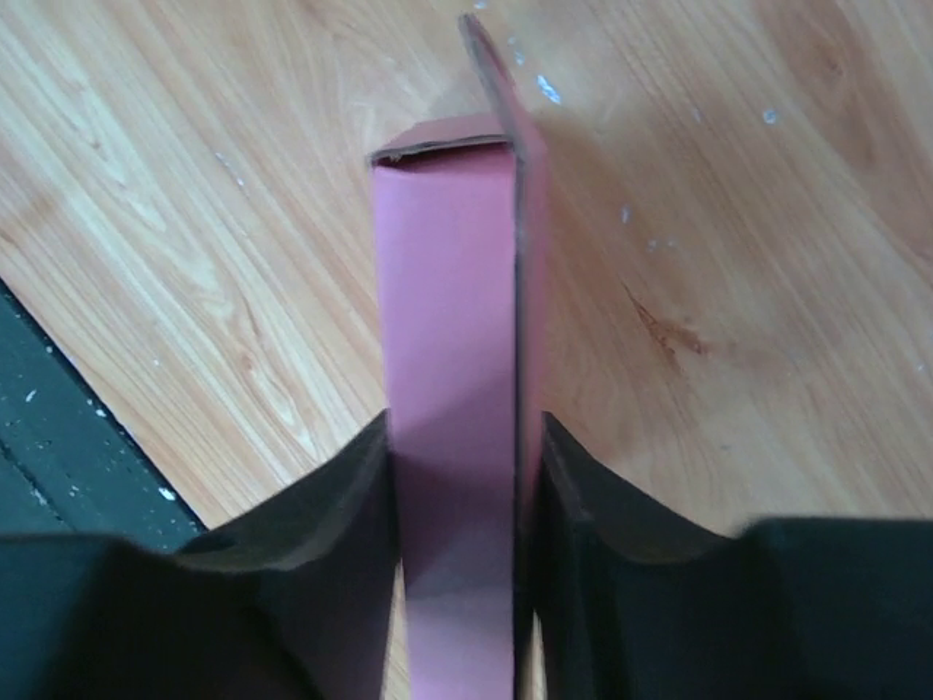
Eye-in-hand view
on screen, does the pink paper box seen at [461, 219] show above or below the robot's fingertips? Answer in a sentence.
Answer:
In the photo, the pink paper box seen at [461, 219] is above the robot's fingertips.
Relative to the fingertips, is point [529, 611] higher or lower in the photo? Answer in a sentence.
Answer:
Point [529, 611] is lower in the photo.
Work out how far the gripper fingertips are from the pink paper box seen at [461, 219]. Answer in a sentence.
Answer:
The distance from the fingertips to the pink paper box seen at [461, 219] is 69 millimetres.
